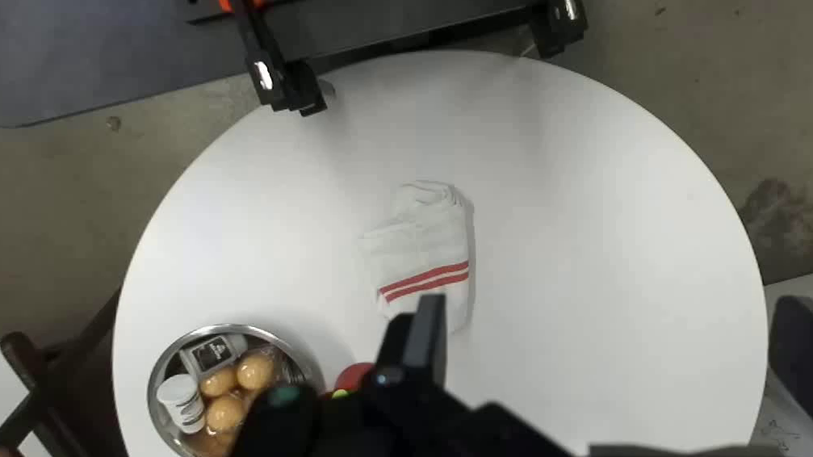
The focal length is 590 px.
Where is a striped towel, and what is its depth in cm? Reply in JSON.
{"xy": [420, 256], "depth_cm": 75.1}
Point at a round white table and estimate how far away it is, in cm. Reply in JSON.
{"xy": [591, 243], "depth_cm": 79.2}
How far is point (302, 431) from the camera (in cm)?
9.9
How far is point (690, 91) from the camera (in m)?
1.505
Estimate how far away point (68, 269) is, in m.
1.552
